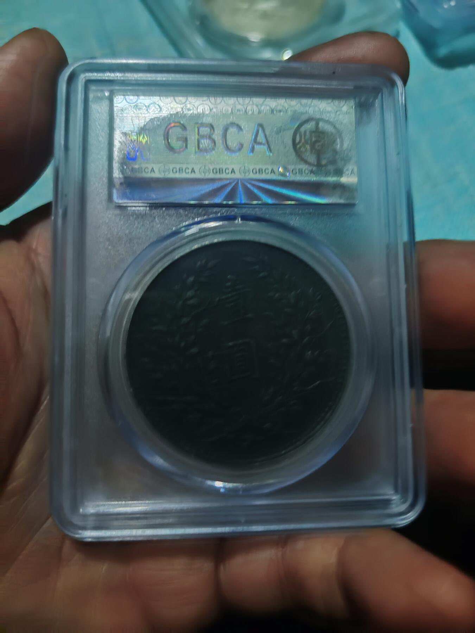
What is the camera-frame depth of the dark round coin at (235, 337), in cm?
8.8
